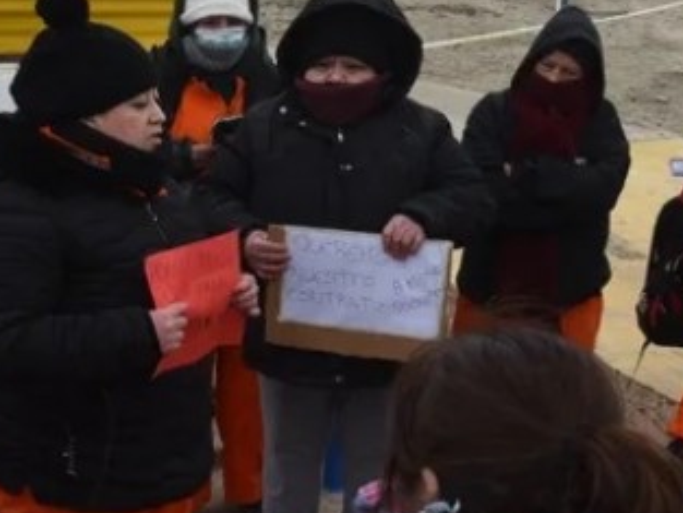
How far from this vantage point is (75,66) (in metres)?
3.18

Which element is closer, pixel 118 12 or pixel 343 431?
pixel 343 431

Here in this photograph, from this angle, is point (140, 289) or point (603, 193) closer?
point (140, 289)

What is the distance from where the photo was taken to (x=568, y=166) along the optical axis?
4811 millimetres

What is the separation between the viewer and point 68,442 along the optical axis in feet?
11.0

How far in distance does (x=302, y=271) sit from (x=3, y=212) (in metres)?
1.06

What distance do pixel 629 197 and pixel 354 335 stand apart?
5.66 metres

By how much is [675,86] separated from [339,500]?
9718 mm

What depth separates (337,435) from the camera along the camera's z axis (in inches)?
191

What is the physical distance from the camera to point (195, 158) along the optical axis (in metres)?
4.73

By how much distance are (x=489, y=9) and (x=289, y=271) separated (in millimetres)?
15947

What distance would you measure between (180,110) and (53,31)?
1.85 meters

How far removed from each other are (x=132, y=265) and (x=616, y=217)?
5956mm

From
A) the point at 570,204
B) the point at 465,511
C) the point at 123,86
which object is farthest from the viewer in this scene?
the point at 570,204

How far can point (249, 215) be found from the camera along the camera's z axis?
4181 mm

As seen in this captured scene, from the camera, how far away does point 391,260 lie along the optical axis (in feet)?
13.1

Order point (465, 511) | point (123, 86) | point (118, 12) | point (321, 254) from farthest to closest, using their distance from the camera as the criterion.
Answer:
point (118, 12) → point (321, 254) → point (123, 86) → point (465, 511)

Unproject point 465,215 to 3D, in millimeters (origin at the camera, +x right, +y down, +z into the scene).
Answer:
(340, -112, 4161)

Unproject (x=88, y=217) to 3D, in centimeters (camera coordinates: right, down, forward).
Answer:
(-54, -8, 324)

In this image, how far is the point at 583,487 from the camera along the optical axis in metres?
1.61

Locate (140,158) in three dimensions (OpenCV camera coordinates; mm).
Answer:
(-427, -208, 3240)

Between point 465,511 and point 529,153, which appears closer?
point 465,511

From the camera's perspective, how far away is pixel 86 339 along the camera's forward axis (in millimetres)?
3160
